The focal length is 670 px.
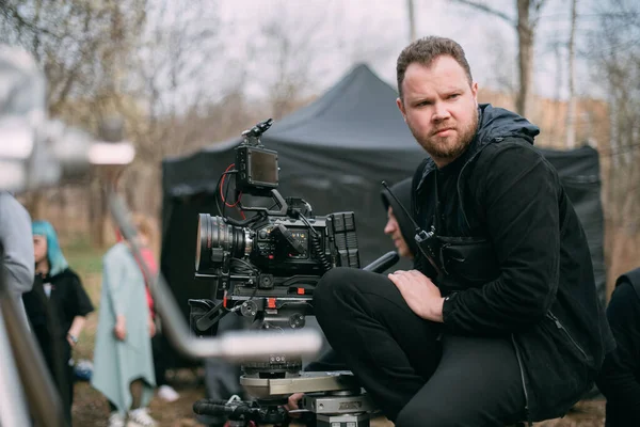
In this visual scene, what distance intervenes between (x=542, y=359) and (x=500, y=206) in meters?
0.48

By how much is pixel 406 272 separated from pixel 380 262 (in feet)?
1.47

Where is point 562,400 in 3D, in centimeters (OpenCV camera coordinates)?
(75, 58, 208)

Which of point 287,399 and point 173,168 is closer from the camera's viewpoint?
point 287,399

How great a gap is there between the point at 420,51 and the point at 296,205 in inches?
31.0

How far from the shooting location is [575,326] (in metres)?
2.12

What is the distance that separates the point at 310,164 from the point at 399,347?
120 inches

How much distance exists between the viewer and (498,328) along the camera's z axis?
207cm

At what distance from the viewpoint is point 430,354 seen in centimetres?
230

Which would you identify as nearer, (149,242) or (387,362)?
(387,362)

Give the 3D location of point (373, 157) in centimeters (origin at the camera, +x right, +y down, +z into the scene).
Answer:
(43, -45, 531)

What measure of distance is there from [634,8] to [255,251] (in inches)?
224

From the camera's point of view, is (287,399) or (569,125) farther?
(569,125)

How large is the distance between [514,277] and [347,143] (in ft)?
11.5

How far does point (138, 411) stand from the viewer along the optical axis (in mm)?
4922

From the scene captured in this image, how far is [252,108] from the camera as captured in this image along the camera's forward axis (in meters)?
23.7

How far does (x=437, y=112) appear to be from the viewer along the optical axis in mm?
2215

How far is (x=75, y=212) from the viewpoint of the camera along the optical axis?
3.34 metres

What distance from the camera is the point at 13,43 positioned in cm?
450

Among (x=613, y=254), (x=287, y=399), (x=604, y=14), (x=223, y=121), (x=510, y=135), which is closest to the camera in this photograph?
(x=510, y=135)

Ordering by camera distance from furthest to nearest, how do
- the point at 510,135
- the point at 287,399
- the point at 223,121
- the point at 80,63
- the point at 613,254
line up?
the point at 223,121 → the point at 613,254 → the point at 80,63 → the point at 287,399 → the point at 510,135

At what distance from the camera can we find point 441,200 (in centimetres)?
239

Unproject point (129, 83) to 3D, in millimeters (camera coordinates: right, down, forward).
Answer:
(-2641, -1798, 9258)
